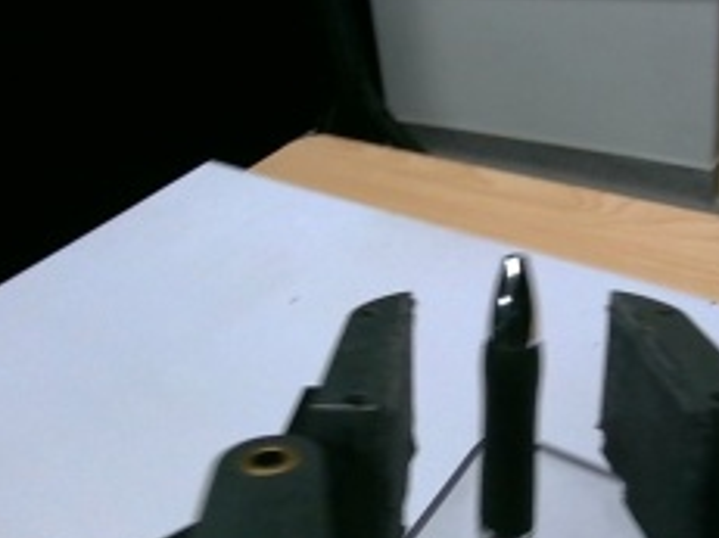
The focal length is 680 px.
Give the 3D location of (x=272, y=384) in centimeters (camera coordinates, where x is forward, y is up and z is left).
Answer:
(32.4, -5.4, 4.0)

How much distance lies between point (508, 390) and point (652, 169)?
1.459 metres

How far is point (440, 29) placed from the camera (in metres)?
1.605

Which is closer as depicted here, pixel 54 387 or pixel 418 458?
pixel 418 458

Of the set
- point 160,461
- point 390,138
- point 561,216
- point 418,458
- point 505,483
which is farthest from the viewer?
point 390,138

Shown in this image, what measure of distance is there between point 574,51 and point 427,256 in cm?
118.6

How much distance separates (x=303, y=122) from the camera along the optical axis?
68.56 inches

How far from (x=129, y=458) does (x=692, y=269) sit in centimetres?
28.9

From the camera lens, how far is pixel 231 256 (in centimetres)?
43.3

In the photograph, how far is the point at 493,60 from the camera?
154.8cm

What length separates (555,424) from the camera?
0.842 feet

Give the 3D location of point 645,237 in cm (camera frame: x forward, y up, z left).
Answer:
(36.7, 1.8, -16.2)

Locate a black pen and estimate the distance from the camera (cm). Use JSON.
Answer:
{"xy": [512, 399], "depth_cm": 12.0}

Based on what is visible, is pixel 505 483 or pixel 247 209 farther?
pixel 247 209

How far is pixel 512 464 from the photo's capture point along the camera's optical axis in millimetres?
122

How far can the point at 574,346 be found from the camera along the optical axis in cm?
28.7

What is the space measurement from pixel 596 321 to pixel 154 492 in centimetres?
20.3

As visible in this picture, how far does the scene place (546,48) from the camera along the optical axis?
1.436 meters
